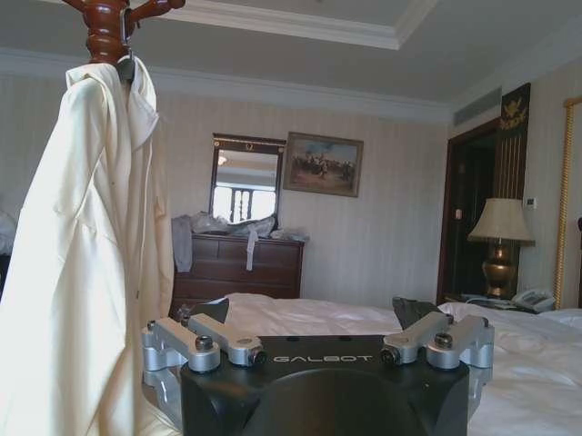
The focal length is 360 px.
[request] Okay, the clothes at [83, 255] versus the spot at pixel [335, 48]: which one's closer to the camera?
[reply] The clothes at [83, 255]
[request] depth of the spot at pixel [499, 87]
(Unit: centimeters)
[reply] About 314.4cm
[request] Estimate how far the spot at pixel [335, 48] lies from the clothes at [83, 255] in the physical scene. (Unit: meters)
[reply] About 2.976m
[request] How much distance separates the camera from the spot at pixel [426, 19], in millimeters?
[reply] About 2489mm
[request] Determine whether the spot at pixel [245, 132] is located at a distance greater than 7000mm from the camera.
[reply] No
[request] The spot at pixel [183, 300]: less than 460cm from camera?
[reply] Yes
